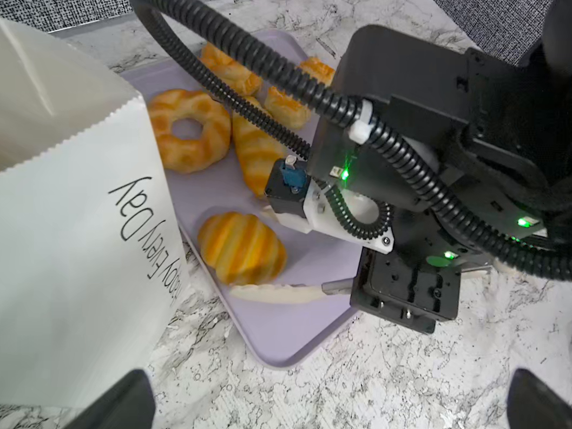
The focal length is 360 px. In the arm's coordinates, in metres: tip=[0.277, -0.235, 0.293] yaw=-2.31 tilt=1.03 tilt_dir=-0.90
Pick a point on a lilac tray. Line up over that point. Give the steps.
Lilac tray: pixel (275, 333)
Spot straight below the gripper: (242, 409)
Error right in the image ~ 0.026 m
Error up in the image ~ 0.062 m
Image right, in the arm's axes = (cos(yaw), sin(yaw)) = (cos(-2.31), sin(-2.31)) = (-0.674, -0.739)
Image up, in the arm's axes = (-sin(yaw), cos(yaw)) = (0.739, -0.674)
Move = error right * image right + error up * image up = 0.026 * (-0.674, -0.739) + 0.062 * (0.739, -0.674) = (0.028, -0.061) m
New position = tip + move = (0.277, -0.235) + (0.028, -0.061) = (0.305, -0.296) m
Distance to move = sqrt(0.028**2 + (-0.061)**2) = 0.067 m
Lined up before the move (within 0.02 m)? 0.067 >= 0.02, so no
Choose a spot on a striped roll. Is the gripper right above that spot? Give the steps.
Striped roll: pixel (241, 246)
Spot straight below the gripper: (242, 409)
Error right in the image ~ -0.018 m
Error up in the image ~ 0.130 m
Image right, in the arm's axes = (cos(yaw), sin(yaw)) = (cos(-2.31), sin(-2.31)) = (-0.674, -0.739)
Image up, in the arm's axes = (-sin(yaw), cos(yaw)) = (0.739, -0.674)
Move = error right * image right + error up * image up = -0.018 * (-0.674, -0.739) + 0.130 * (0.739, -0.674) = (0.108, -0.074) m
New position = tip + move = (0.277, -0.235) + (0.108, -0.074) = (0.385, -0.309) m
Distance to move = sqrt(0.108**2 + (-0.074)**2) = 0.131 m
Lined up (within 0.02 m)? 0.131 >= 0.02, so no
